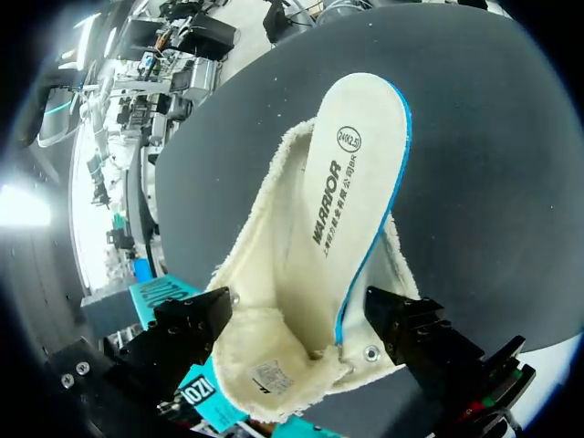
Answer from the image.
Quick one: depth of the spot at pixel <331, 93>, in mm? Approx. 77 millimeters
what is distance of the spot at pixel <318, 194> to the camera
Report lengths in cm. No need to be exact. Approx. 10 centimeters
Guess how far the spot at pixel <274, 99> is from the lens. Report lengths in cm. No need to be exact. Approx. 17 centimeters
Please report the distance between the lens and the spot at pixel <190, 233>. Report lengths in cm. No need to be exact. Approx. 32 centimeters
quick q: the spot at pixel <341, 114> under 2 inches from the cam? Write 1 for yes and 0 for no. 0
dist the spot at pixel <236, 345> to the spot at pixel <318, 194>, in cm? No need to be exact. Approx. 11 centimeters
